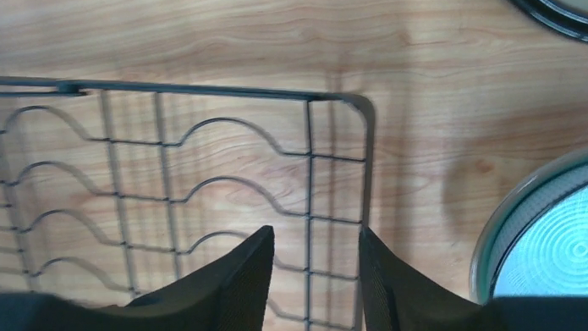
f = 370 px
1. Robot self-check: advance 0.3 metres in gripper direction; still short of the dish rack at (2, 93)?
No.
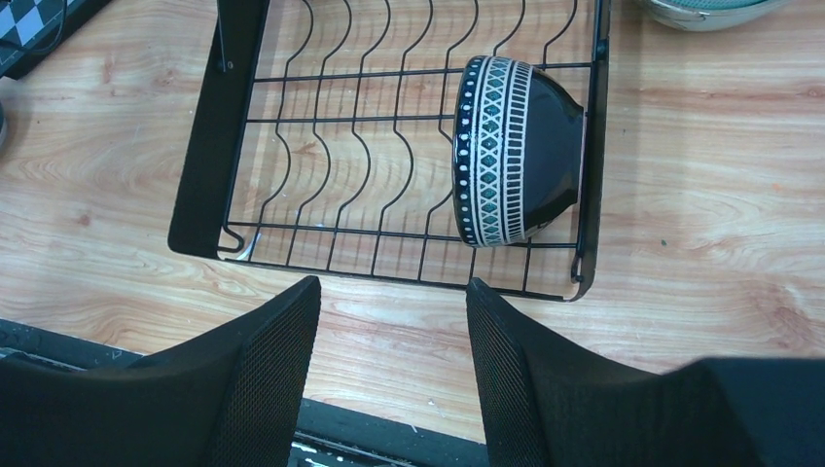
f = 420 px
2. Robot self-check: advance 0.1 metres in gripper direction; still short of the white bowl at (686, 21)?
Yes.
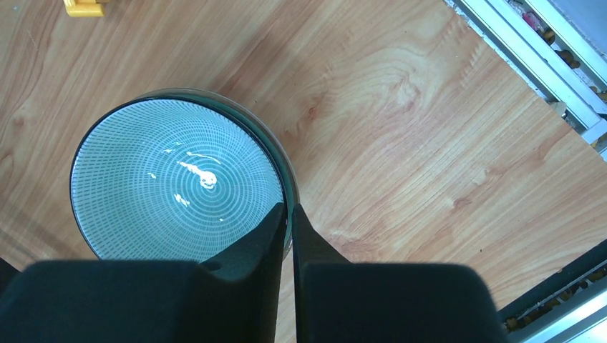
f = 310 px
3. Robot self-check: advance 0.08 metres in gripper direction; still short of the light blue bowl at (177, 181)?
No.
